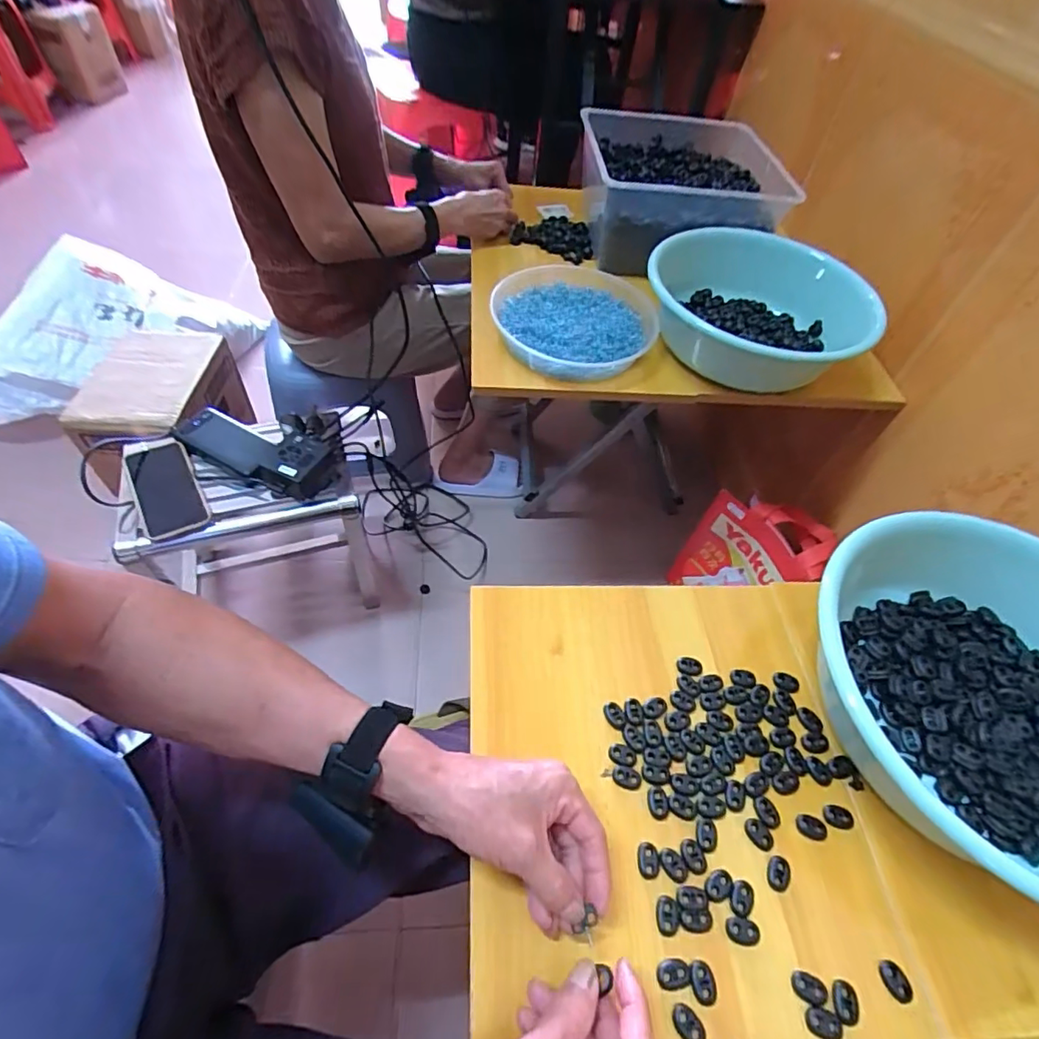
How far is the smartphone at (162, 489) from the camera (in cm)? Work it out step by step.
Edge pixels: (151, 441), (180, 536)
Physical size across the line of sight ≈ 13.6 cm
Size in the image = √((180 − 151)² + (536 − 441)²) = 99 px
Focal length ≈ 540 px
Distance = focal length × physical size ÷ size in the image = 540 × 13.6 ÷ 99 = 74.2 cm
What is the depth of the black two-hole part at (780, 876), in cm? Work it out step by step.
Edge pixels: (778, 855), (778, 892)
Physical size across the line of sight ≈ 2.7 cm
Size in the image = 892 − 855 = 37 px
Distance = focal length × physical size ÷ size in the image = 540 × 2.7 ÷ 37 = 39.4 cm
